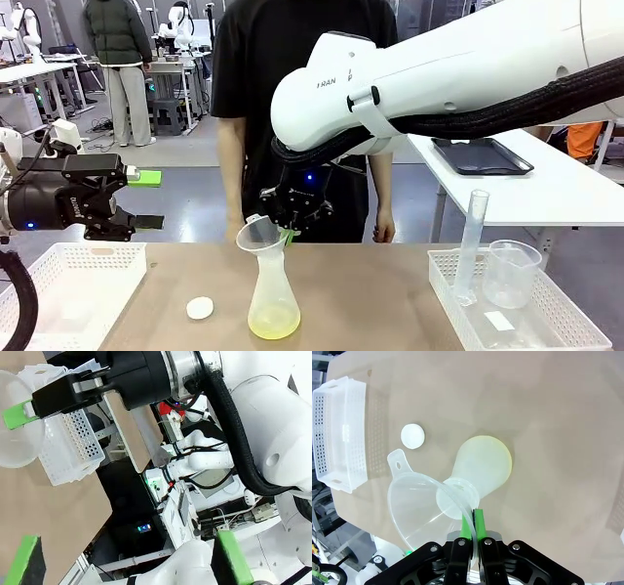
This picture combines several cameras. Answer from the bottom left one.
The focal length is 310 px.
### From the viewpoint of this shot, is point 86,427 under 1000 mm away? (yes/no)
Yes

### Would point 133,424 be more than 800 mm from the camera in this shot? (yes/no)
Yes

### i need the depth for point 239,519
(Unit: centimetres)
Depth: 458.0 cm.

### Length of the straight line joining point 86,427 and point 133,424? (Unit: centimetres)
Around 117.4 cm, point to point.

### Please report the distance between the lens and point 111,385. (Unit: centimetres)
I'd estimate 28.3 cm.

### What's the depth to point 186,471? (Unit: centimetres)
Around 184.1 cm.

